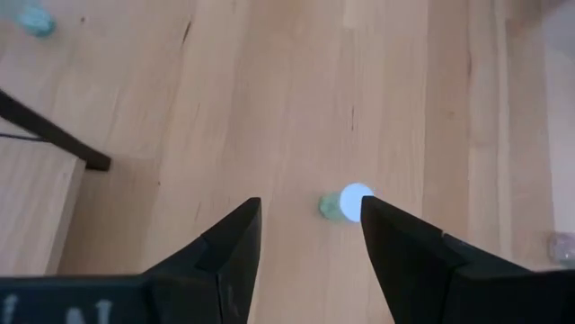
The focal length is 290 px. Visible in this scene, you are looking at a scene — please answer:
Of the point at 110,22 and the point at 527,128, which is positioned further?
the point at 527,128

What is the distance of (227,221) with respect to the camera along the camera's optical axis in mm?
84

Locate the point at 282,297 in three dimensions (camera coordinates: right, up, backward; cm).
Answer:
(-0.4, -11.1, -23.9)

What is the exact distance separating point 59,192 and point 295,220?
171mm

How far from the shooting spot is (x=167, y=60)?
0.858ft

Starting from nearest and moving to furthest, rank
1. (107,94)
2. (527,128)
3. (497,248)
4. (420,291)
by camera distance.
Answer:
(420,291), (107,94), (497,248), (527,128)

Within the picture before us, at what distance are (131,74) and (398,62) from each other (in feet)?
0.836

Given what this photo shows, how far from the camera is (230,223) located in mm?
83

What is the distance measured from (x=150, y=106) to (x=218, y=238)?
0.217 m

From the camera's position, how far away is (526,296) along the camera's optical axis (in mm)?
43

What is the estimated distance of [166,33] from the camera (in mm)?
266

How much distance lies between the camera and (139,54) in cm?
25.9

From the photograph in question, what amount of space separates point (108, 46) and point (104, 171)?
112 millimetres

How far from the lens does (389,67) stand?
0.966ft

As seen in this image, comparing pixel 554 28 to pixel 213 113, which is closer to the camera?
pixel 213 113

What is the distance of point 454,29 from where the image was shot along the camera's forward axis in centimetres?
31.5

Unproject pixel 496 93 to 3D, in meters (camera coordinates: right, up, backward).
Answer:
(0.223, 0.074, -0.308)
